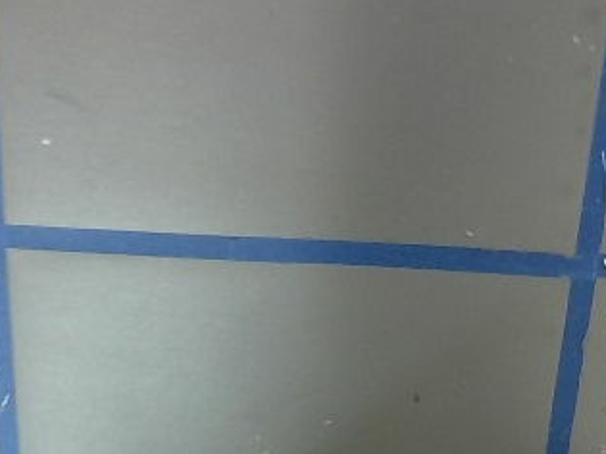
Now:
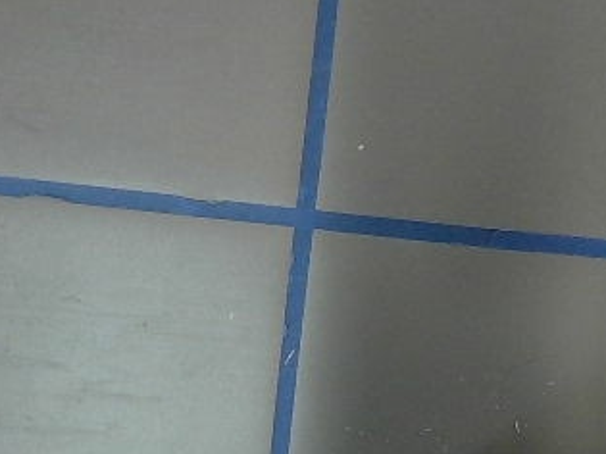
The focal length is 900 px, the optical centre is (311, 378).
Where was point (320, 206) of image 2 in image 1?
[9, 220]
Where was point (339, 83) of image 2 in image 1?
[7, 62]
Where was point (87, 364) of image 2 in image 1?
out of view
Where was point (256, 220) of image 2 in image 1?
out of view
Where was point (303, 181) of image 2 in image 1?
out of view
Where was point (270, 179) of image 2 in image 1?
out of view
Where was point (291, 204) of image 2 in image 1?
out of view
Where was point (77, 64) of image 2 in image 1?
out of view
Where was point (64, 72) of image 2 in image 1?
out of view
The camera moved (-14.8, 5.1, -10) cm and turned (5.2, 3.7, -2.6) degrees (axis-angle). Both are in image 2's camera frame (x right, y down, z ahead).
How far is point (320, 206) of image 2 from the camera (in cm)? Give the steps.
Match in image 1: (9, 220)
Lens distortion: small
With the camera's turn undone = (9, 220) rotated by (-5.2, -3.7, 2.6) degrees = (-47, 285)
Disparity in x = -47 − 320 = -367 px
Pixels from centre = -47 − 311 = -358 px
Depth = (focal length × move right − pixels from centre × move ahead) ÷ disparity = (900 × (-14.8) − (-358) × (-10)) ÷ (-367) = (-13320 − 3580) ÷ (-367) = -16900 ÷ (-367) = 46.0 cm
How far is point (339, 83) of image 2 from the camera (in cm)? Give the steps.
Match in image 1: (7, 62)
Lens distortion: small
With the camera's turn undone = (7, 62) rotated by (-5.2, -3.7, 2.6) degrees = (-37, 130)
Disparity in x = -37 − 339 = -376 px
Pixels from centre = -37 − 311 = -348 px
Depth = (focal length × move right − pixels from centre × move ahead) ÷ disparity = (900 × (-14.8) − (-348) × (-10)) ÷ (-376) = (-13320 − 3480) ÷ (-376) = -16800 ÷ (-376) = 44.7 cm
